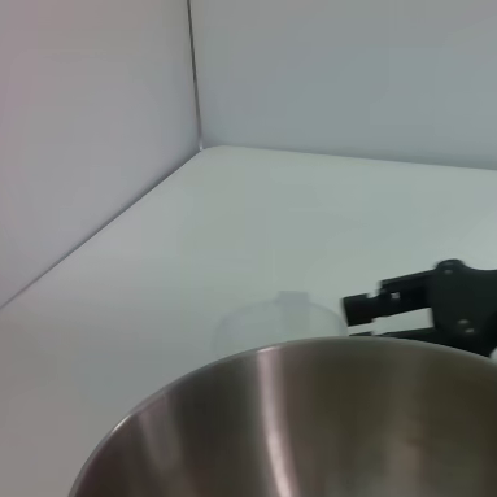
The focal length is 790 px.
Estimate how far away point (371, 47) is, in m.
0.78
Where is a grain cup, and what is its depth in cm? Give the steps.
Position in the image: (277, 323)
Edge pixels: (216, 330), (331, 310)
Size in pixels = √((331 − 216)² + (330 − 310)²) = 117 px
Actual size ≈ 8.6 cm
Depth = focal length × actual size ÷ size in pixels = 790 × 8.6 ÷ 117 = 58.1 cm
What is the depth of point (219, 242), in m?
0.68
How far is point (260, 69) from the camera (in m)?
0.82
